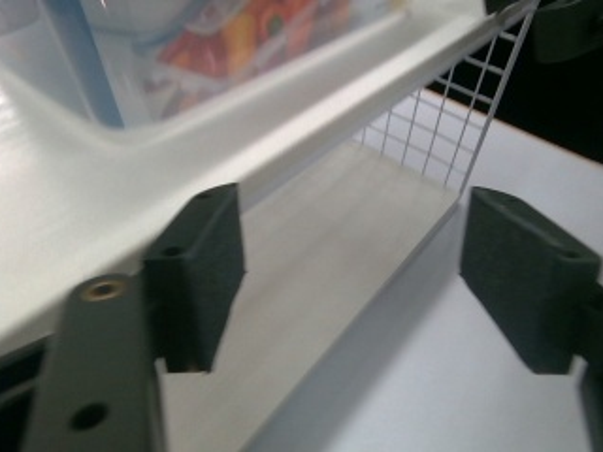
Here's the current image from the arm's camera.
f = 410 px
estimated depth of the spot at <168, 264> (millimetres)	74
the spot at <413, 196> or the spot at <326, 322> farther away	spot at <413, 196>
the spot at <185, 392> vs the spot at <485, 262> nearer	spot at <485, 262>
the spot at <396, 428> observed depth (millimetres)	263
depth at the spot at <472, 302> (millimetres)	328
direct distance the spot at <472, 302>–the spot at <485, 262> (millimetres)	258
